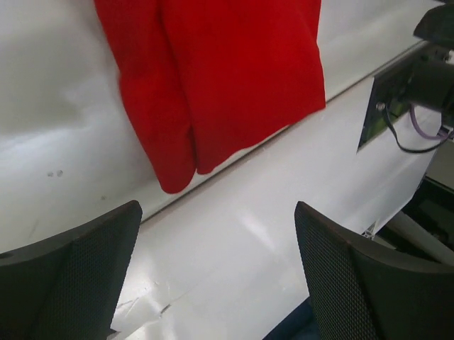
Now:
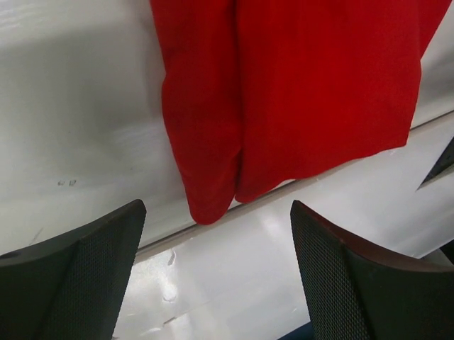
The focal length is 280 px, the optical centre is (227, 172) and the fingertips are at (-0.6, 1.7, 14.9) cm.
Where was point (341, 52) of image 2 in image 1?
[249, 40]
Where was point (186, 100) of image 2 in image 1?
[139, 90]
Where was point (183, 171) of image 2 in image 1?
[148, 152]
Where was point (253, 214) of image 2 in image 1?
[216, 187]
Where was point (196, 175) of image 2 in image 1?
[160, 152]
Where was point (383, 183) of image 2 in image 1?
[324, 148]
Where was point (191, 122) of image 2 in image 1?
[146, 108]
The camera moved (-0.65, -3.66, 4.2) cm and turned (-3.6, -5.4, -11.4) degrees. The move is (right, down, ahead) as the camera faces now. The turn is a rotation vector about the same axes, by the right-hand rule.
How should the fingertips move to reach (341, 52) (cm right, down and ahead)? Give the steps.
Match in image 1: (249, 40)
Lens distortion: small
With the camera's turn undone = (249, 40) rotated by (3.6, 5.4, 11.4) degrees = (306, 26)
Shift in x = 306 - 341 = -35 px
Pixels from centre = 306 - 227 = 79 px
Depth = (focal length * move right - pixels from centre * move ahead) / shift = (280 * (-0.65) - 79 * 4.2) / (-35) = (-182 - 331.8) / (-35) = -513.8 / (-35) = 14.7 cm
Right of the camera: about 6.1 cm
Down from the camera: about -6.4 cm
Offset = (right, down, depth) - fingertips = (6.1, -6.4, 14.7) - (-0.6, 1.7, 14.9) = (6.7, -8.1, -0.2) cm
Would the fingertips close on that exact spot? no
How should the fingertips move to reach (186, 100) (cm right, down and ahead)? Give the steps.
Match in image 1: (139, 90)
Lens distortion: small
With the camera's turn undone = (139, 90) rotated by (3.6, 5.4, 11.4) degrees = (185, 59)
Shift in y = 59 - 100 = -41 px
Pixels from centre = 59 - 172 = -113 px
Depth = (focal length * move down - pixels from centre * move ahead) / shift = (280 * (-3.66) - (-113) * 4.2) / (-41) = (-1024.8 - (-474.6)) / (-41) = -550.2 / (-41) = 13.4 cm
Right of the camera = (x - centre x) * depth / focal length = (186 - 227) * 13.4 / 280 = -2.0 cm
Down from the camera = (y - centre y) * depth / focal length = (100 - 172) * 13.4 / 280 = -3.4 cm
Offset = (right, down, depth) - fingertips = (-2.0, -3.4, 13.4) - (-0.6, 1.7, 14.9) = (-1.4, -5.1, -1.5) cm
Would the fingertips close on that exact spot? no
